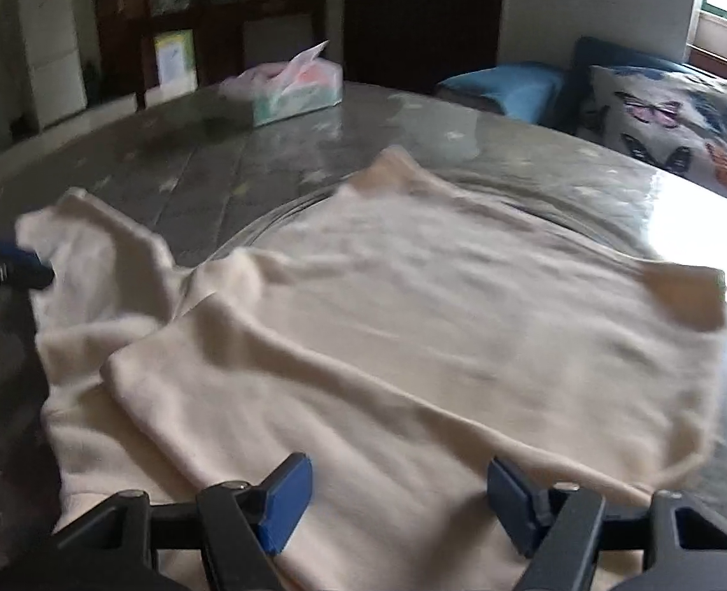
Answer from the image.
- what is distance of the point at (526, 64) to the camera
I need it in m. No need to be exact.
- 1.6 m
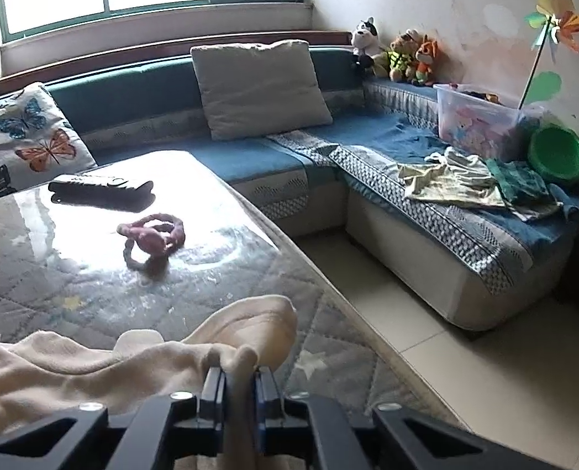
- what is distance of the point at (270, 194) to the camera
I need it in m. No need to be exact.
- 1.4 m
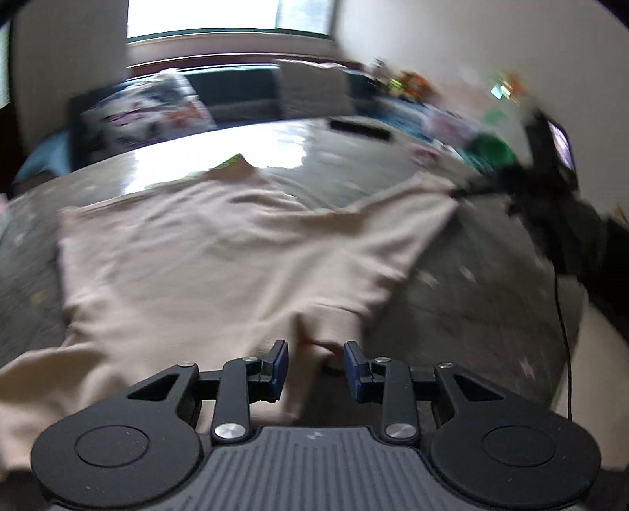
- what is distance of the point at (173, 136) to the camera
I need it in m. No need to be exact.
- 1.2 m
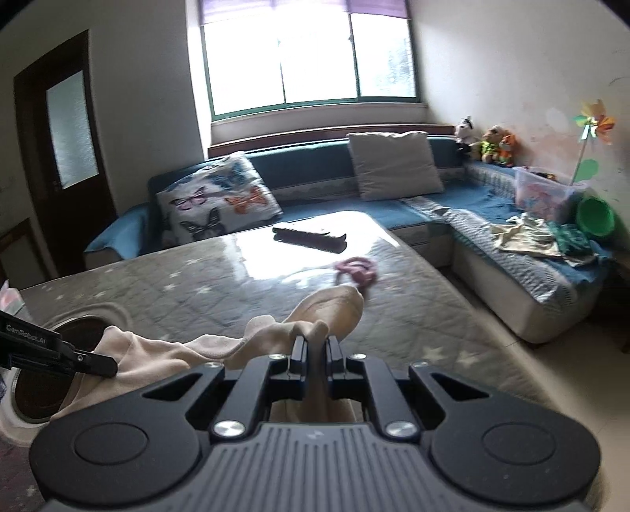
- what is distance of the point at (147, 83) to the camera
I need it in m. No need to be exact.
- 1.4 m
